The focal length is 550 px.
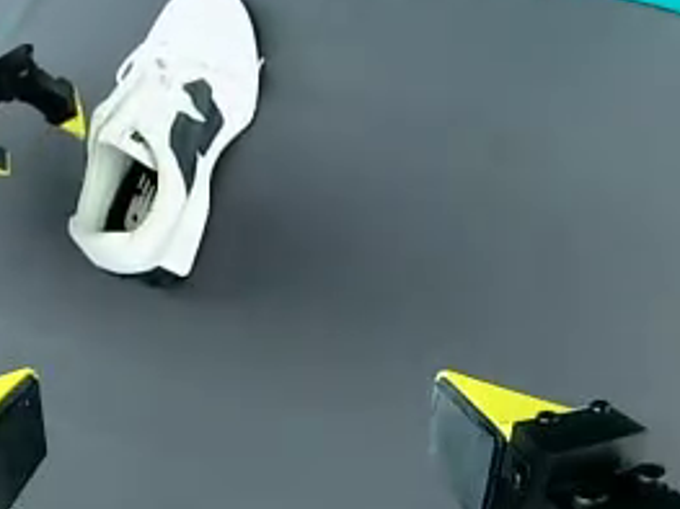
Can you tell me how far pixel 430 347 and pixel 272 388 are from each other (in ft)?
0.457

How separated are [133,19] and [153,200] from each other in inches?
8.85

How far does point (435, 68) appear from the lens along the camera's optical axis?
0.470 meters

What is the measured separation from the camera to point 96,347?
0.488 m

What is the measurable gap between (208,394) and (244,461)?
0.231ft

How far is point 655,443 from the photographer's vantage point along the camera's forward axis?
41.6 centimetres

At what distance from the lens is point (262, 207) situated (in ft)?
1.573

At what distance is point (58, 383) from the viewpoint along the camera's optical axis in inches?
19.35

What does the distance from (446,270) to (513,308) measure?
0.222 feet

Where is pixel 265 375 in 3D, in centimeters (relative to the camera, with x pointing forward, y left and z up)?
(46.6, 6.3, -10.7)

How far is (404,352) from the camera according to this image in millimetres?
453

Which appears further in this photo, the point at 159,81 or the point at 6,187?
the point at 6,187

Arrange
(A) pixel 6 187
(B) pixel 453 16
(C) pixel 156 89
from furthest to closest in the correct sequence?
(A) pixel 6 187, (B) pixel 453 16, (C) pixel 156 89

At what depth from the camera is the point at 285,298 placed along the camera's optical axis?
0.470m

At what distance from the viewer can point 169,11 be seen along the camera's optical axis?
0.451m

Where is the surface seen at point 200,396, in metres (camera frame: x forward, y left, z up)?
(0.472, 0.122, -0.132)

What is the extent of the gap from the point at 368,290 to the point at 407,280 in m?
0.034

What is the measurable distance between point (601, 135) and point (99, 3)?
0.547 m

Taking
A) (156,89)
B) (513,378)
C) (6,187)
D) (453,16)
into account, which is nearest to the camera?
(156,89)

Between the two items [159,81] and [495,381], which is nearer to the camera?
[159,81]

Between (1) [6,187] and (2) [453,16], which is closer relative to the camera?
(2) [453,16]

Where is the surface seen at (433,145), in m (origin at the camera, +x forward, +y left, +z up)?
(0.464, -0.083, 0.092)

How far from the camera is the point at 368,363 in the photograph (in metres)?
0.456
